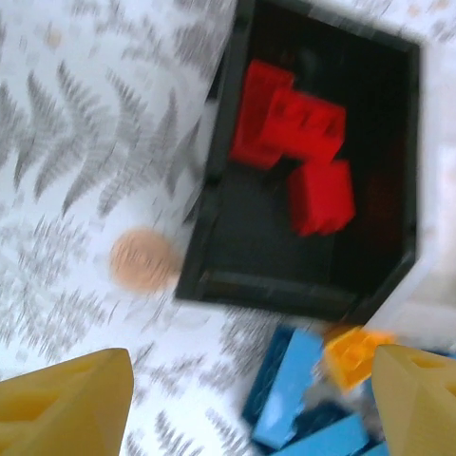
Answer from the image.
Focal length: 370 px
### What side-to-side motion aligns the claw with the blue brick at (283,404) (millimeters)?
19 right

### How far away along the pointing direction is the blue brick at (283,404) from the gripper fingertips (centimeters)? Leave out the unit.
7.5

